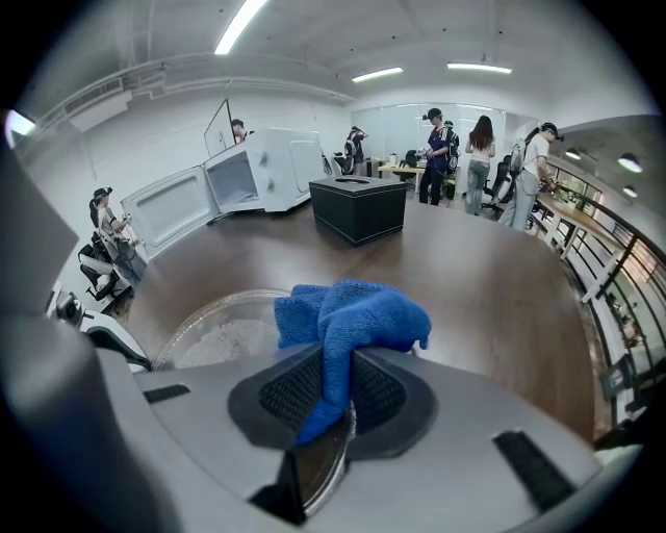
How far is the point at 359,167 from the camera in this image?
376.1cm

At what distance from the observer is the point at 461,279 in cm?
18.5

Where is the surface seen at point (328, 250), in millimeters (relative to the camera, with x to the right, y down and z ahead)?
(-12, -28, 278)

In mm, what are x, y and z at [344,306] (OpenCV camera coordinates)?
(7, 30, 115)

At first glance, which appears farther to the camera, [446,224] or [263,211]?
[263,211]

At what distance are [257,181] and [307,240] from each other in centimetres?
31.6

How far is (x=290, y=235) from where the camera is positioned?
0.346 metres

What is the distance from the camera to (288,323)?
0.126m

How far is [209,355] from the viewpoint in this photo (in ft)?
0.431

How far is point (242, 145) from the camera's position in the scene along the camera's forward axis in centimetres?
38.5

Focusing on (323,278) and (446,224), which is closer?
(323,278)

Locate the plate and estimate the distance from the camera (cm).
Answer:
(212, 334), 15.3 cm

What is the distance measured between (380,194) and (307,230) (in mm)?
185

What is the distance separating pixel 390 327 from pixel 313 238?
0.838ft

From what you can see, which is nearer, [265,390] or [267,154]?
[265,390]

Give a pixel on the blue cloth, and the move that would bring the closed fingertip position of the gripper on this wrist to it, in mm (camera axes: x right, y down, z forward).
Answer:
[350,324], offset (17, -15, -7)

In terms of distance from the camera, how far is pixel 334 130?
3.874 metres

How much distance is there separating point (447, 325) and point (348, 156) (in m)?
4.493

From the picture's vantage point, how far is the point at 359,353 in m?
0.088
